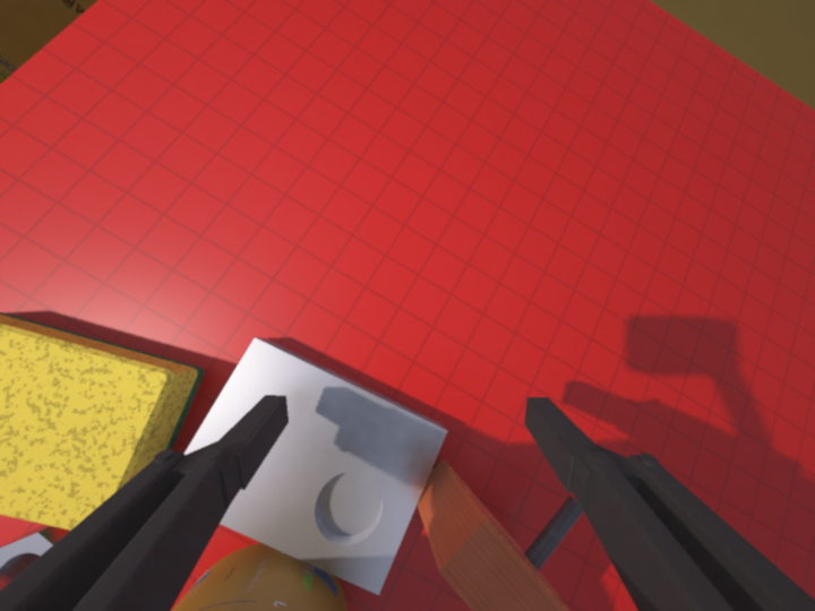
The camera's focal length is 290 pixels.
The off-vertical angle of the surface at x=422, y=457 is 90°.
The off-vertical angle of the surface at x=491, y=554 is 90°.
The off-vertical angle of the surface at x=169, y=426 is 1°.
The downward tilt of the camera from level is 78°.
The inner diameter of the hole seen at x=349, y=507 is 3 centimeters.
